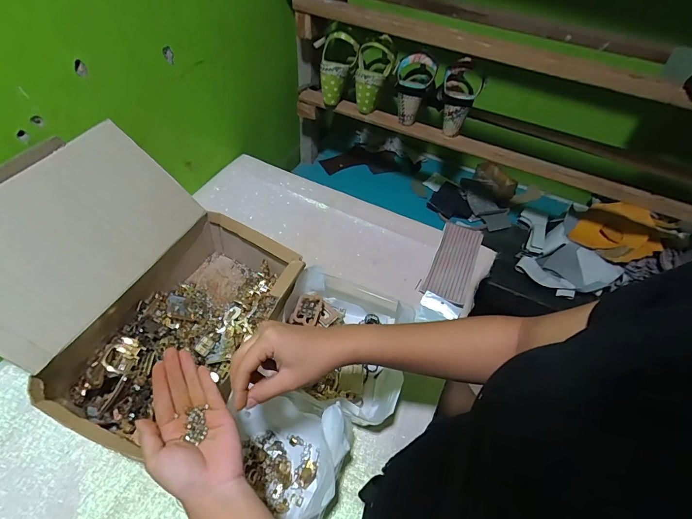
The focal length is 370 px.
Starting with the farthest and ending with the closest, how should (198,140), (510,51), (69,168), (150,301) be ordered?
(198,140)
(510,51)
(150,301)
(69,168)

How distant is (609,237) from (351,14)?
776 mm

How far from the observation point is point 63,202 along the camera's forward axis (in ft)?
1.628

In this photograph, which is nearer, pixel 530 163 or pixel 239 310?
pixel 239 310

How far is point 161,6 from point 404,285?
1.999 feet

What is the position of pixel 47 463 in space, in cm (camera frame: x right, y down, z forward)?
(-38.1, 26.1, 46.6)

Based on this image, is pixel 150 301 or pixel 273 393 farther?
pixel 150 301

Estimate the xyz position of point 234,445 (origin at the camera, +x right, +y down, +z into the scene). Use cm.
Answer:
(-10.6, 17.6, 34.5)

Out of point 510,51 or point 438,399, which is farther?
point 510,51

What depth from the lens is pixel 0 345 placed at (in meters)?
0.414

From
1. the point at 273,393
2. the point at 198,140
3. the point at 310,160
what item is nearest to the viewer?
the point at 273,393

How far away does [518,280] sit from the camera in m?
0.868

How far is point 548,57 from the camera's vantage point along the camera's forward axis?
0.650 meters

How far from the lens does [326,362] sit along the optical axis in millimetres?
352

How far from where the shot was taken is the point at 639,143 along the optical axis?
0.975m

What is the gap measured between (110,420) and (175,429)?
0.197 metres

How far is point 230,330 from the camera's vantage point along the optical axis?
53.9 cm

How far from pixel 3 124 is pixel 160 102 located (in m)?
0.242

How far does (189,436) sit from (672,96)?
0.860 meters

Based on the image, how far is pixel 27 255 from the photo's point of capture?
0.462m

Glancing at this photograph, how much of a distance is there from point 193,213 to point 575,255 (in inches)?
33.26

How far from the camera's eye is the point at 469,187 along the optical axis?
1.033 m

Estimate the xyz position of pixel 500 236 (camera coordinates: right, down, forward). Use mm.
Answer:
(420, -62, 996)
